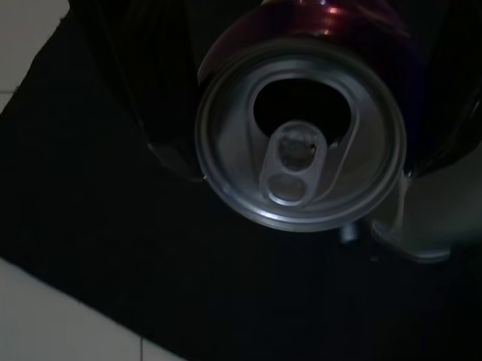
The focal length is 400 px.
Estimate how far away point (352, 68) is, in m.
0.077
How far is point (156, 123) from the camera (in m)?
0.076
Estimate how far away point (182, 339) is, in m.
0.636
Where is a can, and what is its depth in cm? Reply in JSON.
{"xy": [311, 81], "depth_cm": 8.1}
